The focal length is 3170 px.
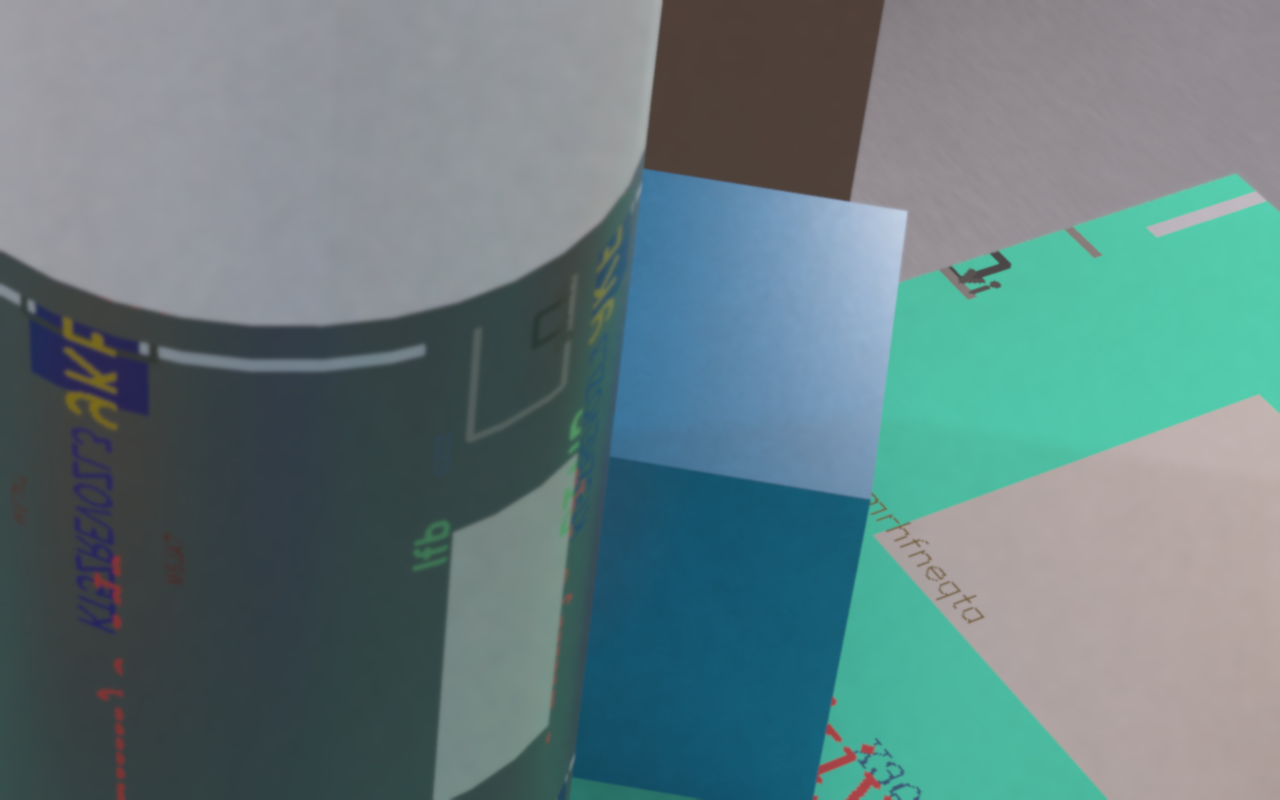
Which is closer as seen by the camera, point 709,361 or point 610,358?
point 610,358

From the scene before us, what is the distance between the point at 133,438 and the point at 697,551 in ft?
0.433

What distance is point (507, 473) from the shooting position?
0.322 m

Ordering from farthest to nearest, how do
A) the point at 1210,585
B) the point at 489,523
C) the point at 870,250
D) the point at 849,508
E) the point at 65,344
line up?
the point at 1210,585 → the point at 870,250 → the point at 849,508 → the point at 489,523 → the point at 65,344

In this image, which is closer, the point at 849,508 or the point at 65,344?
the point at 65,344

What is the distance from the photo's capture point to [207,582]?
0.319 metres

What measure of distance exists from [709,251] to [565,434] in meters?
0.127

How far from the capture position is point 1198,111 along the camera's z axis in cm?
215.6

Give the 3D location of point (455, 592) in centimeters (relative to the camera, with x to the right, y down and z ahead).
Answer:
(-1.9, 2.0, 32.9)

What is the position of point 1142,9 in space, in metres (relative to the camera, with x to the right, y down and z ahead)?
(0.355, -0.276, 2.244)

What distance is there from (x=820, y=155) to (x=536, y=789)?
364 millimetres

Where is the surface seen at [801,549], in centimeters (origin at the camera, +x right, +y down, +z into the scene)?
(2.2, 2.0, 42.3)

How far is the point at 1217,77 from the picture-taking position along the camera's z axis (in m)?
2.189

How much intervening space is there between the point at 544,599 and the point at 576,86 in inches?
2.76

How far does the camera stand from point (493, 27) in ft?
0.925

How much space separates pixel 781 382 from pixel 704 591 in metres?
0.030

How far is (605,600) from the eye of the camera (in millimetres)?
434

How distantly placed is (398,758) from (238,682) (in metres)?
0.023

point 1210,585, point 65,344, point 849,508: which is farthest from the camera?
point 1210,585

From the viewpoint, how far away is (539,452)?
325 mm

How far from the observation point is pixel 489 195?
11.61 inches

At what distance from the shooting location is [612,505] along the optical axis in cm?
42.2

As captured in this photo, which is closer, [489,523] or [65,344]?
[65,344]
